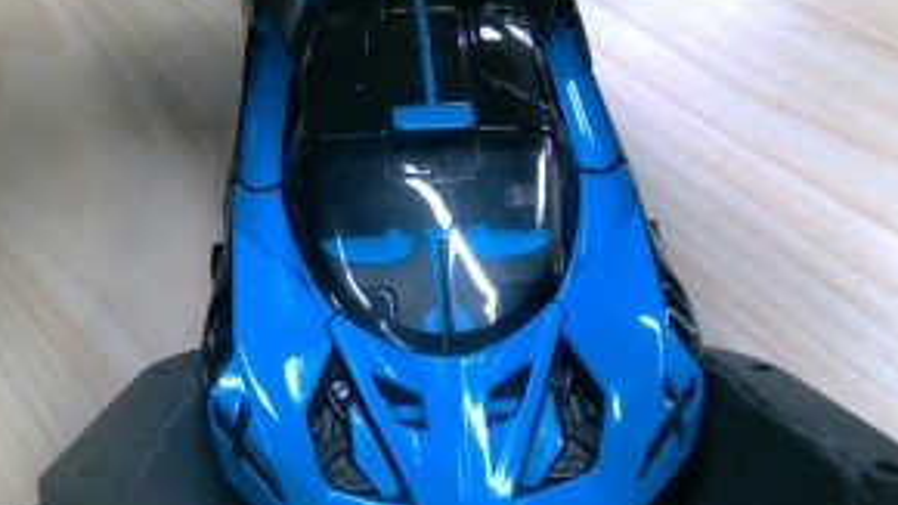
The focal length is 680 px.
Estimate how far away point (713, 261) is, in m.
0.125
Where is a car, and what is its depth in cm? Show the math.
Location: (453, 376)
Endpoints: (212, 305), (688, 305)
Size in pixels = 688 - 212 = 476 px
Physical size ≈ 5.8 cm
Depth = focal length * physical size / size in pixels = 680 * 5.8 / 476 = 8.3 cm
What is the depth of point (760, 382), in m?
0.077
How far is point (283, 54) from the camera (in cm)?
9.7
